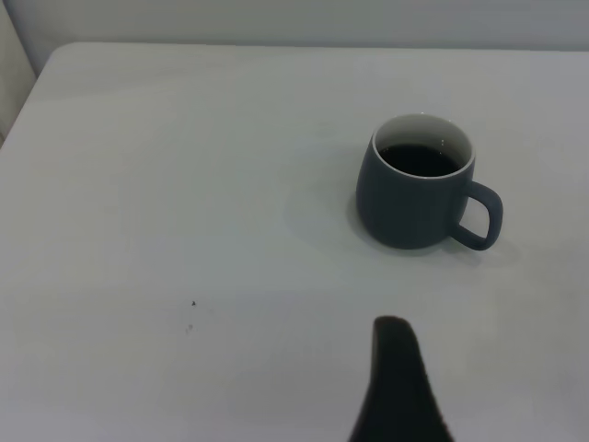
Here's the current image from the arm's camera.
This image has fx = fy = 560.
How wide must the gripper open to fit around the cup? Give it in cm. Answer in a sentence.
The estimated width of the cup is 9.5 cm.
